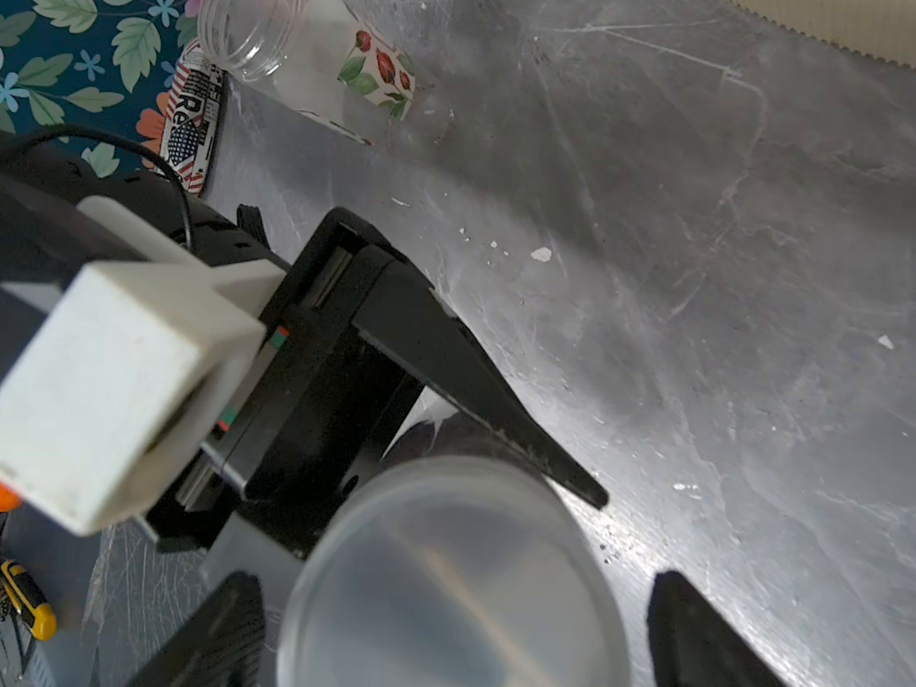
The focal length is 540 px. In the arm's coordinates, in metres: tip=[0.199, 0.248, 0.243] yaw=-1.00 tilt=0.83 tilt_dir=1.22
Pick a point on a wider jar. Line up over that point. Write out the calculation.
Wider jar: at (261, 26)
Where the gripper would land: (688, 462)
Offset right in the picture ≈ -0.161 m
Offset up in the picture ≈ 0.207 m
Picture right, in the arm's axes = (cos(yaw), sin(yaw)) = (cos(-1.00), sin(-1.00)) = (0.540, -0.841)
Picture up, in the arm's axes = (-sin(yaw), cos(yaw)) = (0.841, 0.540)
Move = offset right * picture right + offset up * picture up = -0.161 * (0.540, -0.841) + 0.207 * (0.841, 0.540) = (0.087, 0.247) m
Target = tip + move = (0.199, 0.248) + (0.087, 0.247) = (0.286, 0.495) m
Length of the move = sqrt(0.087^2 + 0.247^2) = 0.262 m
Lined up before moving (within 0.02 m)? 0.262 >= 0.02, so no
